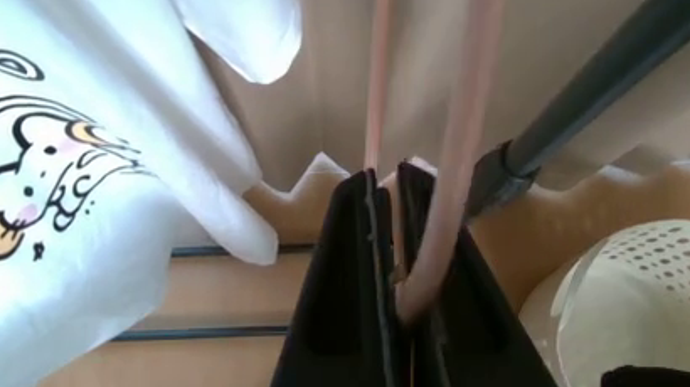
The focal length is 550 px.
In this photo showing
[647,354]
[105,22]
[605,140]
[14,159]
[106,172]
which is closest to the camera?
[105,22]

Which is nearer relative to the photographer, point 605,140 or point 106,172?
point 106,172

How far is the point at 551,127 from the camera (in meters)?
0.237

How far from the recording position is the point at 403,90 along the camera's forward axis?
2.191ft

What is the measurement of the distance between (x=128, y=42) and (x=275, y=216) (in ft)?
2.776

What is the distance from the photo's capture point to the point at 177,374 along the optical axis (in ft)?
3.490

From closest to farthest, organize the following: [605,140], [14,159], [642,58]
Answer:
[642,58], [14,159], [605,140]

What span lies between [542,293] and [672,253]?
231 millimetres

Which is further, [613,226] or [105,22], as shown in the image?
[613,226]

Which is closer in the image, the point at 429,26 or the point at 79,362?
the point at 429,26

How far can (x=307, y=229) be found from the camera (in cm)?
114.7

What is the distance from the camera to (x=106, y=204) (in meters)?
0.529

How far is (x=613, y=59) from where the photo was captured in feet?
0.598

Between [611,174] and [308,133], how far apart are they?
71.0cm

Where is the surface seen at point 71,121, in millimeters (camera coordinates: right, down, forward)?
(-189, -49, 382)

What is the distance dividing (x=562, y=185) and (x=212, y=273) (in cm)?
74.4

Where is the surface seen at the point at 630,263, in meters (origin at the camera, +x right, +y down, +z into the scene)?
(0.548, 0.135, 1.042)

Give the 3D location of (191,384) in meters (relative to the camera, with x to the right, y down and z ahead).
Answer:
(-0.300, 0.374, 1.057)

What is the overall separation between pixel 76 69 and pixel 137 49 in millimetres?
43

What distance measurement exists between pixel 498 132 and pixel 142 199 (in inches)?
21.66

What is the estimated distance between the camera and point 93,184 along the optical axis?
1.632ft

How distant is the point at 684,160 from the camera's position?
46.98 inches

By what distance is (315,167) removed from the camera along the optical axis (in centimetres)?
113.5
